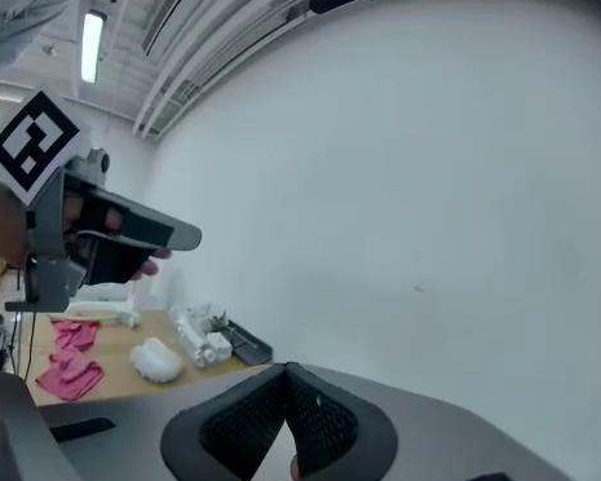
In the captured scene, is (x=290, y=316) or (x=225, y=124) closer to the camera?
(x=290, y=316)

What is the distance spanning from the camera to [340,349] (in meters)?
0.490

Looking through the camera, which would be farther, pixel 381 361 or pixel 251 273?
pixel 251 273

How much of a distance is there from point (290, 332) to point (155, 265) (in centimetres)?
53.0

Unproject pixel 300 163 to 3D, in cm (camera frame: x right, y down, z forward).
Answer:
(0.3, -29.3, 73.4)

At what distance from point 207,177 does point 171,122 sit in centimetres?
201.1

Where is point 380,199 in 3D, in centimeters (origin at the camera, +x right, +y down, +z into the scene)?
(22.1, -11.5, 53.0)

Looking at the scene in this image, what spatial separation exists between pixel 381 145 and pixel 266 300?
2.116ft

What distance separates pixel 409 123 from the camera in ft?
1.701

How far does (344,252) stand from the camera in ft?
1.832

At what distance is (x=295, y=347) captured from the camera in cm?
57.6

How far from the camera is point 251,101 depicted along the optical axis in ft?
3.569

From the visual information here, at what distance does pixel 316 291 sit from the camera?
583 millimetres

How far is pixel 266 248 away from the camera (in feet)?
2.450

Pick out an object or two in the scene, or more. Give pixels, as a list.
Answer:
- strip light [93, 44]

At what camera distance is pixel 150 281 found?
102.5 cm

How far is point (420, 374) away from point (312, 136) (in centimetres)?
83.3

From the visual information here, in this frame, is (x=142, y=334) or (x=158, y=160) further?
(x=158, y=160)
